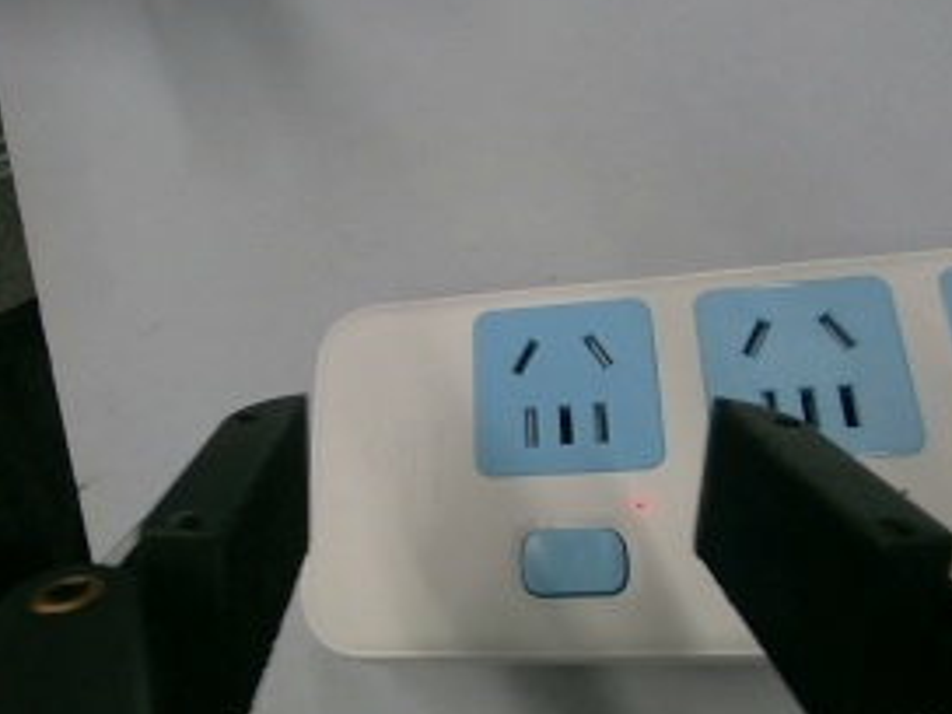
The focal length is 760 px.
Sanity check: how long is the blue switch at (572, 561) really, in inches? Probably 0.7 in.
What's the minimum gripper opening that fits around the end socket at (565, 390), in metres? Maybe 0.034 m.
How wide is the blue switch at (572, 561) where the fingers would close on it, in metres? Around 0.011 m across.
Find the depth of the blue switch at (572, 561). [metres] I'd say 0.131 m.
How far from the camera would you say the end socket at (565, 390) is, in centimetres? 14.3 cm or so.
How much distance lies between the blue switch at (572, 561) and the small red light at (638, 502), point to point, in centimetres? Around 1.6 cm.
